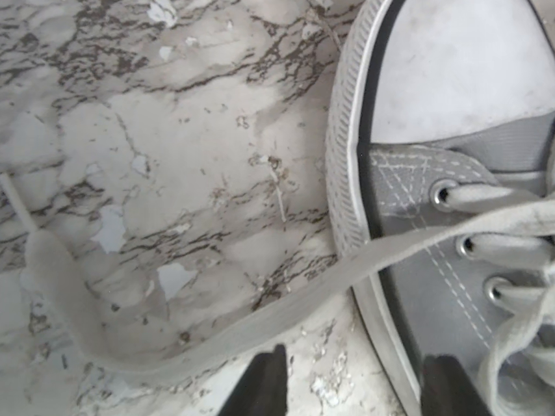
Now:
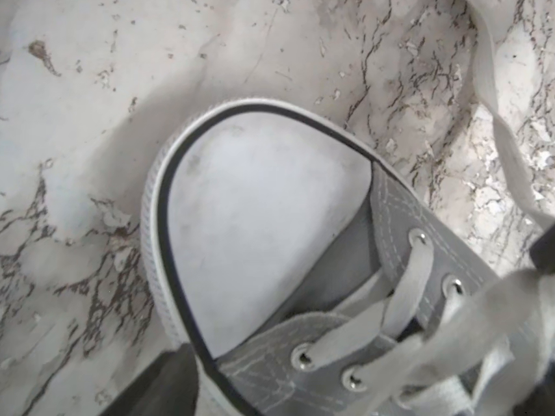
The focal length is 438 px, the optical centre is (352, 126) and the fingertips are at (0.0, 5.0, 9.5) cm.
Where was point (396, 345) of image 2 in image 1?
[526, 241]
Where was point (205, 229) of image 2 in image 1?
[430, 33]
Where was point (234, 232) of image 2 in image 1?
[452, 52]
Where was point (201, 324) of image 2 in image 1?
[379, 106]
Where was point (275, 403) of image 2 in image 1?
[394, 214]
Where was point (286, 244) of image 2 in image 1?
[485, 93]
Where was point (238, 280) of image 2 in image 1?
[433, 91]
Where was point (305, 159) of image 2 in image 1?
[530, 41]
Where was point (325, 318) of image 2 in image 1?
[485, 173]
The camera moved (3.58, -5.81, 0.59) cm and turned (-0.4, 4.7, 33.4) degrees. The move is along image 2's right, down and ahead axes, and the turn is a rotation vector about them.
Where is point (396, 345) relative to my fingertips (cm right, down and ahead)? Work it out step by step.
Same point in image 1: (526, 241)
Lens distortion: small
Corrected for the turn = (526, 241) rotated by (0.4, -4.7, -33.4) degrees = (519, 133)
Parallax in y = 133 − 345 = -212 px
Pixels from centre = 133 − 126 = 7 px
Depth = (focal length × move down − pixels from centre × move ahead) / parallax = (438 × (-5.81) − 7 × 0.59) / (-212) = (-2544.78 − 4.13) / (-212) = -2548.91 / (-212) = 12.0 cm
Right of the camera ≈ 1.2 cm
Down from the camera ≈ 5.6 cm
From the fingertips = (right, down, depth) − fingertips = (1.2, 5.6, 12.0) − (0.0, 5.0, 9.5) = (1.2, 0.6, 2.5) cm
If I closed now, would that point be between the fingertips? no
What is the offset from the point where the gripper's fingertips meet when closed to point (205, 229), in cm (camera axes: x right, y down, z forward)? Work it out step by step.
Same point in image 1: (430, 33)
Lens distortion: small
Corrected for the turn = (430, 33) rotated by (0.4, -4.7, -33.4) degrees = (331, 13)
Parallax in y = 13 − 229 = -216 px
Pixels from centre = 13 − 126 = -113 px
Depth = (focal length × move down − pixels from centre × move ahead) / parallax = (438 × (-5.81) − (-113) × 0.59) / (-216) = (-2544.78 − (-66.67)) / (-216) = -2478.11 / (-216) = 11.5 cm
Right of the camera ≈ -3.8 cm
Down from the camera ≈ 2.5 cm
From the fingertips = (right, down, depth) − fingertips = (-3.8, 2.5, 11.5) − (0.0, 5.0, 9.5) = (-3.8, -2.5, 2.0) cm
If I closed now, would that point be between the fingertips? no
